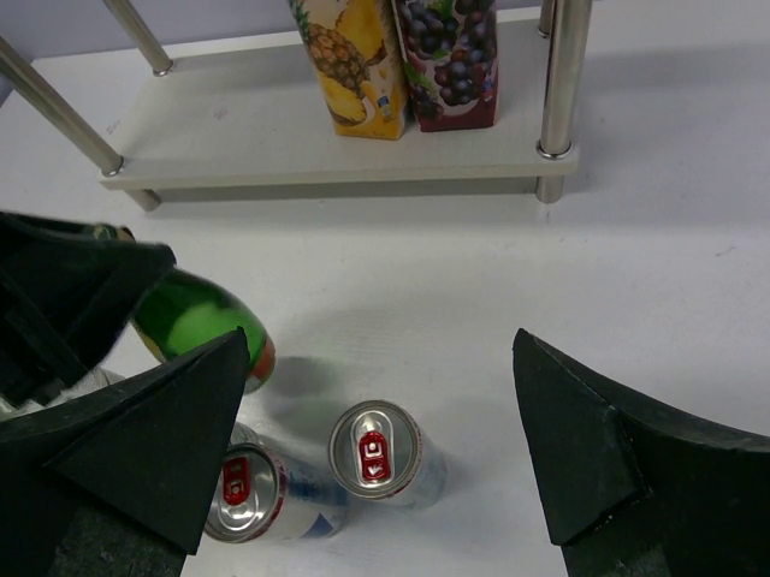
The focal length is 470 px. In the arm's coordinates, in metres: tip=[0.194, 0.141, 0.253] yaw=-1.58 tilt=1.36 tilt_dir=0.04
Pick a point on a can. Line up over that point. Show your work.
Can: at (383, 459)
Going straight down, the gripper lands at: (458, 456)
Gap right in the picture: about -0.027 m
Gap up in the picture: about -0.019 m
Picture right, in the arm's axes = (cos(yaw), sin(yaw)) = (cos(-1.58), sin(-1.58)) = (-0.009, -1.000)
Picture up, in the arm's axes = (-sin(yaw), cos(yaw)) = (1.000, -0.009)
Move = gap right * picture right + gap up * picture up = -0.027 * (-0.009, -1.000) + (-0.019) * (1.000, -0.009) = (-0.019, 0.027) m
Goal = tip + move = (0.194, 0.141) + (-0.019, 0.027) = (0.175, 0.168) m
Length of the move = sqrt((-0.019)^2 + 0.027^2) = 0.033 m
Lined up before moving (within 0.02 m)? 0.033 >= 0.02, so no
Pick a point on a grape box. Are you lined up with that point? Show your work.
Grape box: at (448, 36)
Going straight down, the gripper lands at: (458, 456)
Gap right in the picture: about 0.023 m (measured parallel to the ground, though from here the point appears left of the landing spot)
Gap up in the picture: about 0.275 m
Picture right, in the arm's axes = (cos(yaw), sin(yaw)) = (cos(-1.58), sin(-1.58)) = (-0.009, -1.000)
Picture up, in the arm's axes = (-sin(yaw), cos(yaw)) = (1.000, -0.009)
Move = gap right * picture right + gap up * picture up = 0.023 * (-0.009, -1.000) + 0.275 * (1.000, -0.009) = (0.275, -0.025) m
Goal = tip + move = (0.194, 0.141) + (0.275, -0.025) = (0.469, 0.116) m
Length of the move = sqrt(0.275^2 + (-0.025)^2) = 0.276 m
Lined up (within 0.02 m)? 0.276 >= 0.02, so no
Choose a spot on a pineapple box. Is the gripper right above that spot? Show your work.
Pineapple box: at (349, 35)
Going straight down, the gripper lands at: (458, 456)
Gap right in the picture: about -0.050 m
Gap up in the picture: about 0.280 m
Picture right, in the arm's axes = (cos(yaw), sin(yaw)) = (cos(-1.58), sin(-1.58)) = (-0.009, -1.000)
Picture up, in the arm's axes = (-sin(yaw), cos(yaw)) = (1.000, -0.009)
Move = gap right * picture right + gap up * picture up = -0.050 * (-0.009, -1.000) + 0.280 * (1.000, -0.009) = (0.280, 0.047) m
Goal = tip + move = (0.194, 0.141) + (0.280, 0.047) = (0.474, 0.188) m
Length of the move = sqrt(0.280^2 + 0.047^2) = 0.284 m
Lined up (within 0.02 m)? 0.284 >= 0.02, so no
